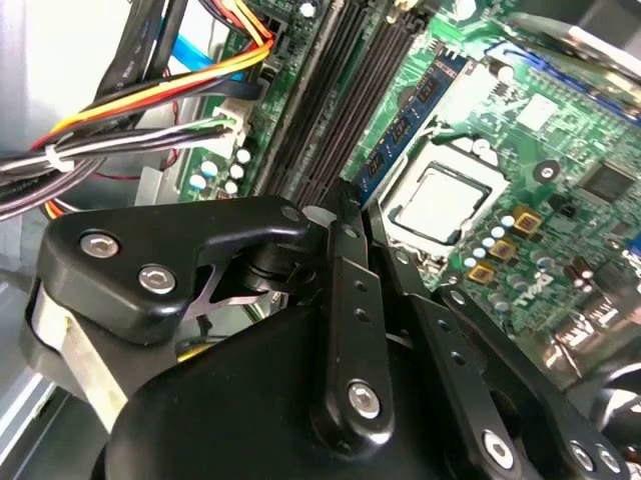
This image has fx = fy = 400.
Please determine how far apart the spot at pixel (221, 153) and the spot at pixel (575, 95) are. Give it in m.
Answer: About 0.151 meters
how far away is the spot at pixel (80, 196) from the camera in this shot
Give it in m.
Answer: About 0.218 meters
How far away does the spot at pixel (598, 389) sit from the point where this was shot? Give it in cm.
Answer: About 18.7 centimeters
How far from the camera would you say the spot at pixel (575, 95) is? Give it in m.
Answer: About 0.166 meters
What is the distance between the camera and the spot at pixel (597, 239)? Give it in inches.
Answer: About 8.1 inches
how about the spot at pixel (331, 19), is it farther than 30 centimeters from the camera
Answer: Nope
